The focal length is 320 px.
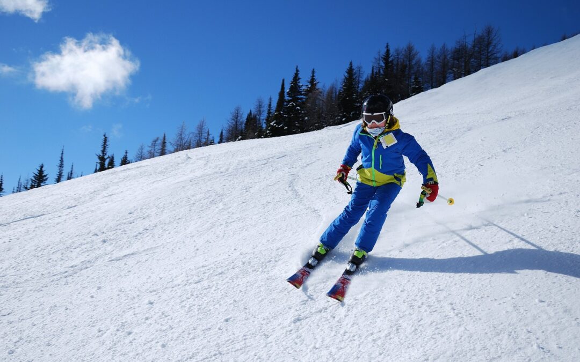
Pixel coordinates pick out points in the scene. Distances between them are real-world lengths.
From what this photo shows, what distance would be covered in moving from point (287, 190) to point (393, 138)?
2.61m

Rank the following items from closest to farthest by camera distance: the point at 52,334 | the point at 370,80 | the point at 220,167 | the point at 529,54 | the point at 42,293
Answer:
1. the point at 52,334
2. the point at 42,293
3. the point at 220,167
4. the point at 529,54
5. the point at 370,80

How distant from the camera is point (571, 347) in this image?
5.58 feet

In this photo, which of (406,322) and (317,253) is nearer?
(406,322)

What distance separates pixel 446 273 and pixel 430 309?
1.61 ft

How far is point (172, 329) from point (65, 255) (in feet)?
8.15

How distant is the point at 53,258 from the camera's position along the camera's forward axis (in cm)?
392

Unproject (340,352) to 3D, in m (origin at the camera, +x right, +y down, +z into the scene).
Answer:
(0.31, 1.07, 1.98)

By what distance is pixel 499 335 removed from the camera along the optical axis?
186 cm

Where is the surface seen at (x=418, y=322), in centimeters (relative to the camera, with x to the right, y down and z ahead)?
(85, 93, 209)

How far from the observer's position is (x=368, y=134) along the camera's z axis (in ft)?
11.3

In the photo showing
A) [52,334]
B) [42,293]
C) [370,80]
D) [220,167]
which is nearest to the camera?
[52,334]

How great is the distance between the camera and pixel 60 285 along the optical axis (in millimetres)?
3258

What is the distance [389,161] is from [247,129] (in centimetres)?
5397

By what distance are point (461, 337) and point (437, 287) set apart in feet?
1.72

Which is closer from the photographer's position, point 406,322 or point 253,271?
point 406,322

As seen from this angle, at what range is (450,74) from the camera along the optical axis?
47.2 m

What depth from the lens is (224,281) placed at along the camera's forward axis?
2.94m

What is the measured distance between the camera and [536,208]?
327 cm

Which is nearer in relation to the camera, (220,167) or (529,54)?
(220,167)

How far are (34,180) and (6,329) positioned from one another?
81.1 m

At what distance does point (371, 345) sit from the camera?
6.52 ft

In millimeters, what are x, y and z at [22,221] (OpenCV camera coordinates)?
(-4713, 711, 5605)
